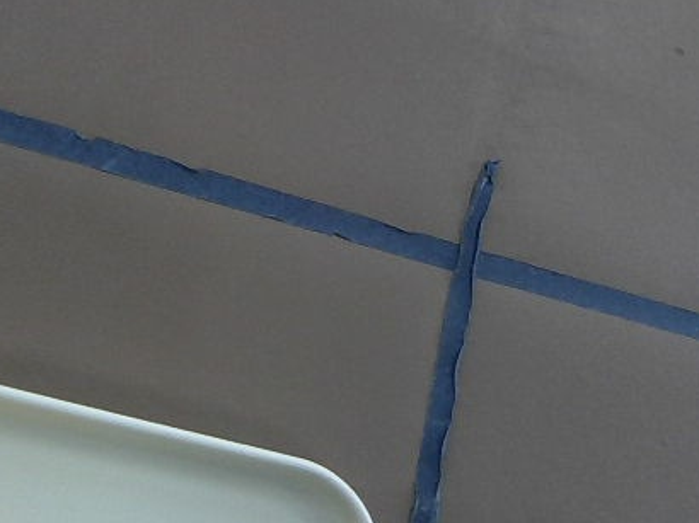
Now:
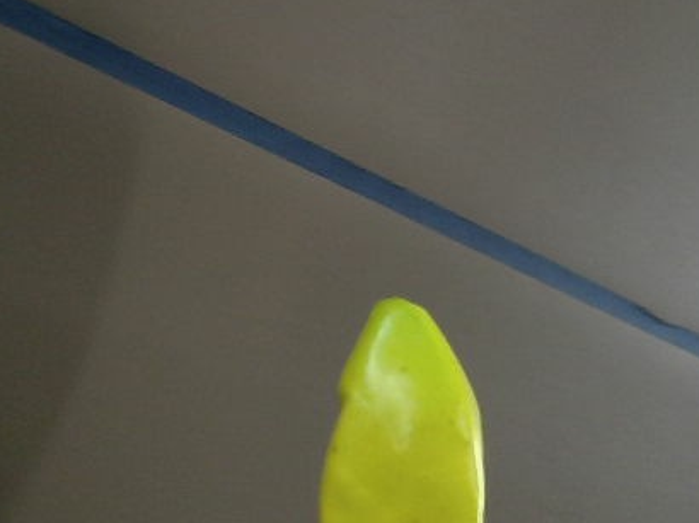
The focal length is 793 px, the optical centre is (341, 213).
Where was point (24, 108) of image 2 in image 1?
[525, 354]
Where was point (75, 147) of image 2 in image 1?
[565, 379]
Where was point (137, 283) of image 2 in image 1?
[627, 490]
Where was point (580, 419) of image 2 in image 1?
out of view
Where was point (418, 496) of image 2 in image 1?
out of view
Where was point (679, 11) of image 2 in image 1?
out of view
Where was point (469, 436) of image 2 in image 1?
out of view
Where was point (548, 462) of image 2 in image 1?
out of view
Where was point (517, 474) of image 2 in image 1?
out of view
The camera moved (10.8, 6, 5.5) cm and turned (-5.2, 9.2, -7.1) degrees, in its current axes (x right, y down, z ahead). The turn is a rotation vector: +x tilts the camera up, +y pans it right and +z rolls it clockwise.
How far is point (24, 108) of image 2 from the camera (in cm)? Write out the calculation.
Same point in image 1: (525, 354)
Lens distortion: small
Corrected for the turn = (525, 354) rotated by (5.2, -9.2, 7.1) degrees = (380, 292)
Parallax in x = 380 - 24 = 356 px
Pixels from centre = 380 - 341 = 39 px
Depth = (focal length × move right - pixels from centre × move ahead) / parallax = (793 × 10.8 - 39 × 5.5) / 356 = (8564.4 - 214.5) / 356 = 8349.9 / 356 = 23.5 cm
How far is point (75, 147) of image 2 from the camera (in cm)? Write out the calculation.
Same point in image 1: (565, 379)
Lens distortion: small
Corrected for the turn = (565, 379) rotated by (5.2, -9.2, 7.1) degrees = (414, 319)
Parallax in x = 414 - 75 = 339 px
Pixels from centre = 414 - 341 = 73 px
Depth = (focal length × move right - pixels from centre × move ahead) / parallax = (793 × 10.8 - 73 × 5.5) / 339 = (8564.4 - 401.5) / 339 = 8162.9 / 339 = 24.1 cm
